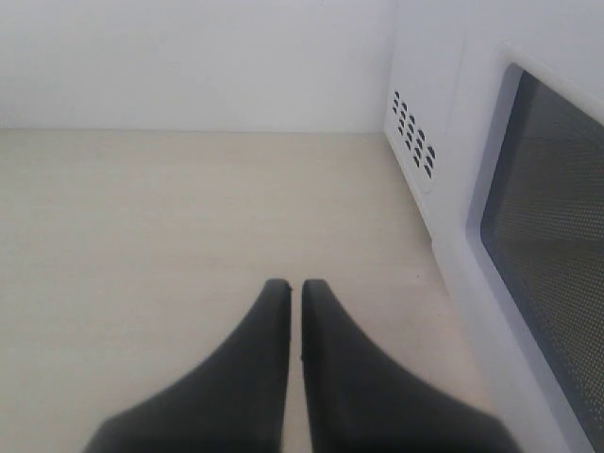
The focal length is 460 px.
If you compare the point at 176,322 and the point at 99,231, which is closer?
the point at 176,322

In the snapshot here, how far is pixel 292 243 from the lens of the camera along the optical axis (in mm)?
454

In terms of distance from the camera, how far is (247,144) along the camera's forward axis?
63.7 centimetres

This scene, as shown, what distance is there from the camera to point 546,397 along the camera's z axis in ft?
0.82

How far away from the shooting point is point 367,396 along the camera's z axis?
0.06m

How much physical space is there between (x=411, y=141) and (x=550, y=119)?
247mm

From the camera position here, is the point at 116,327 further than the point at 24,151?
No

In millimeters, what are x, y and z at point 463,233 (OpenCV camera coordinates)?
(126, 21, 358)

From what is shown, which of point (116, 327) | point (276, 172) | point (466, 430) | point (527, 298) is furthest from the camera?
point (276, 172)

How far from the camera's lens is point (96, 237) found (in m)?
0.46

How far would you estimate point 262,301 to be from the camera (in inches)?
3.93

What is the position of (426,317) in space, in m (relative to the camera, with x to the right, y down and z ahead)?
(0.101, 0.090, 0.375)

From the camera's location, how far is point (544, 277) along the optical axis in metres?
0.27

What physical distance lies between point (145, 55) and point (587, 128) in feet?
1.71

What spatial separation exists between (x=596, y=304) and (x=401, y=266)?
0.21 metres

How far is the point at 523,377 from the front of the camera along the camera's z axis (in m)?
0.27

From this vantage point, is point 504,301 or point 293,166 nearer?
point 504,301

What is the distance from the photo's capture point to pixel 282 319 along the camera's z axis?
9.4 centimetres

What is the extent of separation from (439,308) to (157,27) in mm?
461

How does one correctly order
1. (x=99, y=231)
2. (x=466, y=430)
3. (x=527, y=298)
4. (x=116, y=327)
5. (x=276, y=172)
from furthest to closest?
1. (x=276, y=172)
2. (x=99, y=231)
3. (x=116, y=327)
4. (x=527, y=298)
5. (x=466, y=430)

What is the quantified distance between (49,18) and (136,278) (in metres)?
0.37

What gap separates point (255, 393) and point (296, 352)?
0.157 feet

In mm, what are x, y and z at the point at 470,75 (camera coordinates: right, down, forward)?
(128, -97, 351)
